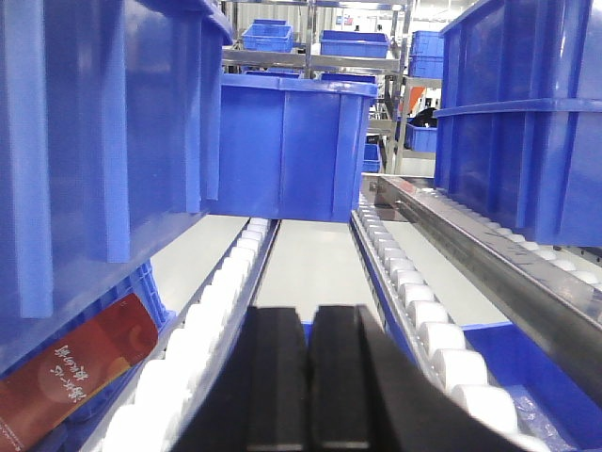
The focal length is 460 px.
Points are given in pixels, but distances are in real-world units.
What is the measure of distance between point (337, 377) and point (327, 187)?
53.1 cm

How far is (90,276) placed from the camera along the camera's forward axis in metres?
0.24

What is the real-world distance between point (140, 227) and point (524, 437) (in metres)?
0.25

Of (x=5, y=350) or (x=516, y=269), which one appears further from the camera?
(x=516, y=269)

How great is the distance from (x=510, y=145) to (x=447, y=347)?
41.6 centimetres

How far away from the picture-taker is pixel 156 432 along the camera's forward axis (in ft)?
0.76

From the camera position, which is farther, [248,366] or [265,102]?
[265,102]

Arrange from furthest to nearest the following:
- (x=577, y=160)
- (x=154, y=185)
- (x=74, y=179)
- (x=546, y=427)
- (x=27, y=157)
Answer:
(x=546, y=427), (x=577, y=160), (x=154, y=185), (x=74, y=179), (x=27, y=157)

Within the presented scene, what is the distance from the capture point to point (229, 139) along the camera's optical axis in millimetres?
564

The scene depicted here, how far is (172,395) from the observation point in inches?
10.06

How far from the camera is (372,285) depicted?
19.42 inches

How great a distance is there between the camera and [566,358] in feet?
1.01

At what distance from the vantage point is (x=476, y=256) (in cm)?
51.3

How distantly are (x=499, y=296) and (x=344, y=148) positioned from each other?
0.24 metres

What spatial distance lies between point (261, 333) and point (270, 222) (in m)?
0.52

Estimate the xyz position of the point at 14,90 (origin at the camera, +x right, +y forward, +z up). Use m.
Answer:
(-0.104, 0.171, 0.044)

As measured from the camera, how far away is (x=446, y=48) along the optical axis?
0.90 metres

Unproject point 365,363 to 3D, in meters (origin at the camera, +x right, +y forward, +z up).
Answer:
(0.012, 0.090, -0.029)

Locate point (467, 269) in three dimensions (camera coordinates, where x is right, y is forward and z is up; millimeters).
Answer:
(197, 553, -71)

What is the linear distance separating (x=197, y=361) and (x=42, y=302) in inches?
4.49

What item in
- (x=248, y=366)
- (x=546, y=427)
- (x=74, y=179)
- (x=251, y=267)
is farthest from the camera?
(x=546, y=427)

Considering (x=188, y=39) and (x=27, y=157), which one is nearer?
(x=27, y=157)

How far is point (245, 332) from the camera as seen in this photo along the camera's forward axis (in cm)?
10.0
